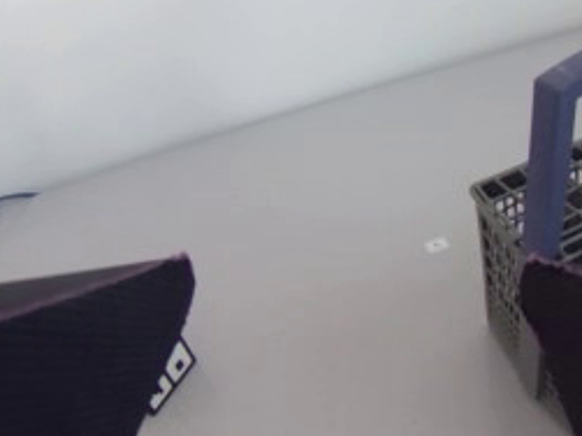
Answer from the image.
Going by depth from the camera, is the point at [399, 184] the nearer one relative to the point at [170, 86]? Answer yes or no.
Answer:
Yes
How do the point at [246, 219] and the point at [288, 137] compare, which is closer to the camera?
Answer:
The point at [246, 219]
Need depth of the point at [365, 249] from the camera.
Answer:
Roughly 18.3 inches
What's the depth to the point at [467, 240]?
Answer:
Roughly 17.0 inches
